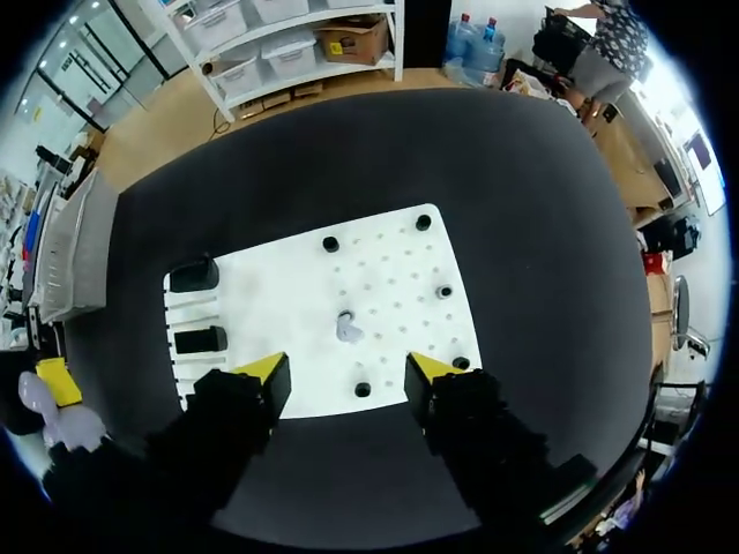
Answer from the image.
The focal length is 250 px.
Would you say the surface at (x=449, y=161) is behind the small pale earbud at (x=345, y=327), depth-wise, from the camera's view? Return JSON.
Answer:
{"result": true}
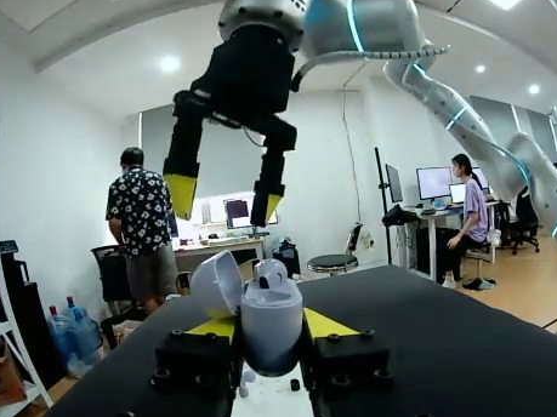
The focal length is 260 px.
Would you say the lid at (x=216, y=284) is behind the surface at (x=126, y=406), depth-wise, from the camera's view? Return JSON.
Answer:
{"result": false}
